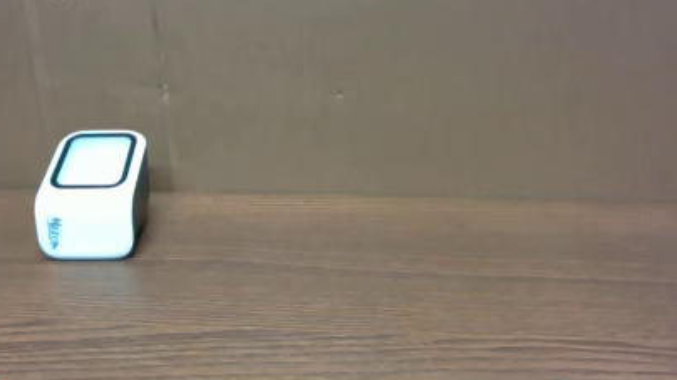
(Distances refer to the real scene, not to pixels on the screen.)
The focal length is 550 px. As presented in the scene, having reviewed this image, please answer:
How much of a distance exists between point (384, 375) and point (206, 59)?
1.257 ft

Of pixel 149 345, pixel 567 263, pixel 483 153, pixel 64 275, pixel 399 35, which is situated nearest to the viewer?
pixel 149 345

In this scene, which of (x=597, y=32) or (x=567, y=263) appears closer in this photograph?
(x=567, y=263)

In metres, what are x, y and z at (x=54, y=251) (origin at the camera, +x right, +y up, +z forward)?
(-0.260, -0.056, 0.468)

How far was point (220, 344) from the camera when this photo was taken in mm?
380

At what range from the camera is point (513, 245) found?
54.1 cm

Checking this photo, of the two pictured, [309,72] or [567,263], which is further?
[309,72]

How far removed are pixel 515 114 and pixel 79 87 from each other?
18.93 inches

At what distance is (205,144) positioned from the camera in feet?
2.022

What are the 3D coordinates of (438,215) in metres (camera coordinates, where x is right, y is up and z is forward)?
(0.105, -0.028, 0.600)

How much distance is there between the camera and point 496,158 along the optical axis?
0.635 meters

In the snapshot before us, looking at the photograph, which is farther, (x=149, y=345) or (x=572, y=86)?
(x=572, y=86)

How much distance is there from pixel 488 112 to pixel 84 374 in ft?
1.557

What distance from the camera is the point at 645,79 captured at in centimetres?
60.5

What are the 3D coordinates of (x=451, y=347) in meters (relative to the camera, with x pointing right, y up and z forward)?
(0.079, -0.112, 0.393)

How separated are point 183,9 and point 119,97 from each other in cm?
12.4

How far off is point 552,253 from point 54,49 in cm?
55.3

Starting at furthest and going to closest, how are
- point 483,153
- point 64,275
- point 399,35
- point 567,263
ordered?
point 483,153 → point 399,35 → point 567,263 → point 64,275

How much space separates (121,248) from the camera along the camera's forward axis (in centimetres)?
47.7

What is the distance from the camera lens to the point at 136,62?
0.578 m

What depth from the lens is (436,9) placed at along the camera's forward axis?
570 mm

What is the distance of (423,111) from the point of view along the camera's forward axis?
2.004ft

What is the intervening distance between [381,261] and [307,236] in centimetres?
8.2
